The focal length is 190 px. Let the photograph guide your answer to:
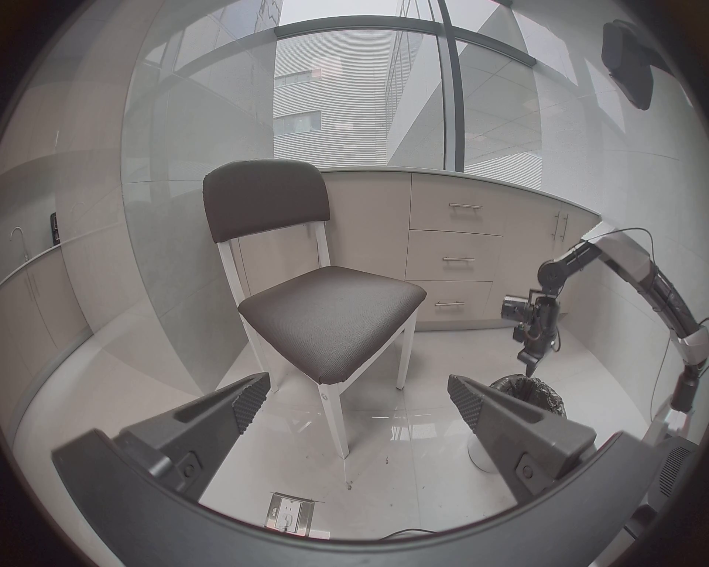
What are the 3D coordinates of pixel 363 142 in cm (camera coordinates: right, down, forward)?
(5.7, -85.6, 100.8)

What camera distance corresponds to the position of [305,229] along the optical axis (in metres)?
0.760

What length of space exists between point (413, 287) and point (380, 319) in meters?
0.172

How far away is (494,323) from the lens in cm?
96.2

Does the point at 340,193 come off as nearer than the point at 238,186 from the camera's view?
No

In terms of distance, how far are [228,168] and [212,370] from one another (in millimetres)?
751

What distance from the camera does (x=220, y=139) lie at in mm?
587

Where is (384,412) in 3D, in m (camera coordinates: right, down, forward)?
(0.109, 0.466, 0.595)

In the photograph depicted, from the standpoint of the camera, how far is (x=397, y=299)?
1.434 ft

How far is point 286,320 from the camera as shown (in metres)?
0.371

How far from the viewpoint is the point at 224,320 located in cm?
74.1

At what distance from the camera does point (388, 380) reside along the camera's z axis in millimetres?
729

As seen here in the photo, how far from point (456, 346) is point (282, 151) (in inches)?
61.18

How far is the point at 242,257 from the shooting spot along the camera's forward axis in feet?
2.686

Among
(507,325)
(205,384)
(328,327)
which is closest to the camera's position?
(328,327)

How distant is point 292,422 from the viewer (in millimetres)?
553

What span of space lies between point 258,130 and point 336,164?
522 mm

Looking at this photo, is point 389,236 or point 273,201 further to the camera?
point 389,236

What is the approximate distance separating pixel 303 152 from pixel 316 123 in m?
0.201

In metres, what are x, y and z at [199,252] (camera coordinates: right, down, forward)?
(-0.578, -0.112, 0.588)

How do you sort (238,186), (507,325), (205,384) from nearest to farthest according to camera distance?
(238,186) < (205,384) < (507,325)

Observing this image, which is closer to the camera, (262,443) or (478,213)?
(262,443)

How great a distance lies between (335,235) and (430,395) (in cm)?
74.3
